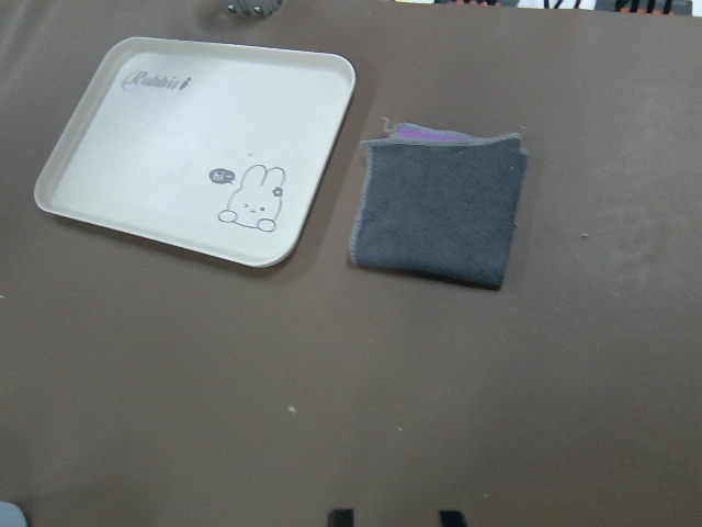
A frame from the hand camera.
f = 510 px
Input: depth from camera for the spot at pixel (71, 76)
[A] 103.4 cm
[B] 59.6 cm
Output: B
Input: depth from camera for the spot at pixel (488, 57)
[A] 20.9 cm
[B] 9.6 cm
[C] 4.4 cm
[D] 45.5 cm
Output: D
Input: depth from camera for the spot at pixel (228, 316)
[A] 42.9 cm
[B] 88.9 cm
[C] 127.9 cm
[D] 61.7 cm
Output: A
